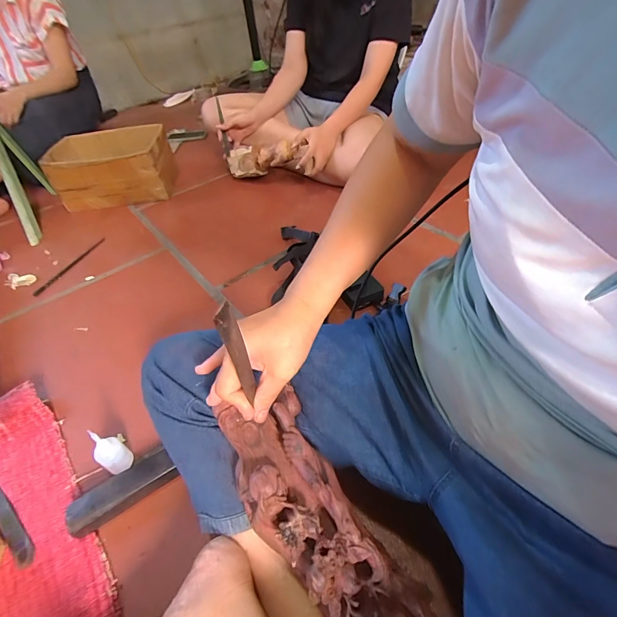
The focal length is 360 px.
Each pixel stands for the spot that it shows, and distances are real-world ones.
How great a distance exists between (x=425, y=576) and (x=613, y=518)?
0.252 metres

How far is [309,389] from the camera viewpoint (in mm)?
405

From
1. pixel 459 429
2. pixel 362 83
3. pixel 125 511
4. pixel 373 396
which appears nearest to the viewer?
pixel 459 429

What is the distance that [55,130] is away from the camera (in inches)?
44.83

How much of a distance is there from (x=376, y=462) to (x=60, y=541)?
0.423 m

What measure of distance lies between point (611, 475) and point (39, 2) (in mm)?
1718

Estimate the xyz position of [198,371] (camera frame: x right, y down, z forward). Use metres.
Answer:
(-0.115, 0.066, 0.378)

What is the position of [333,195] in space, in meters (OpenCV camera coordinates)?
(0.070, -0.321, 1.026)

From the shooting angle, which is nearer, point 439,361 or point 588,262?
point 588,262

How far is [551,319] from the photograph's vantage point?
0.638 feet

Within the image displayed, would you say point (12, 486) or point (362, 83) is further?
point (362, 83)

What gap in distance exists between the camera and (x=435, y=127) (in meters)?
0.282

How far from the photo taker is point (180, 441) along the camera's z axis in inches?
15.85

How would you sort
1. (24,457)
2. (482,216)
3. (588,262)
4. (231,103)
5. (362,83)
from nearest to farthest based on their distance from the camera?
(588,262)
(482,216)
(24,457)
(362,83)
(231,103)

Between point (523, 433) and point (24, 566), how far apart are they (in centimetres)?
58.6

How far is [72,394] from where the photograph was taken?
2.058 ft

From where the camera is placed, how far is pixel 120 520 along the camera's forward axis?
47.5 cm

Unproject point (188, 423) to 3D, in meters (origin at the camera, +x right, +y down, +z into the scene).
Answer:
(-0.134, 0.128, 0.402)

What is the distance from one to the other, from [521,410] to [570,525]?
8.4cm

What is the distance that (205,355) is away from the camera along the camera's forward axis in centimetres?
42.6

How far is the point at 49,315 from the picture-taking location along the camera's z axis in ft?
2.534

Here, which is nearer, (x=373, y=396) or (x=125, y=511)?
(x=373, y=396)

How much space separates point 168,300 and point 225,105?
2.351 feet
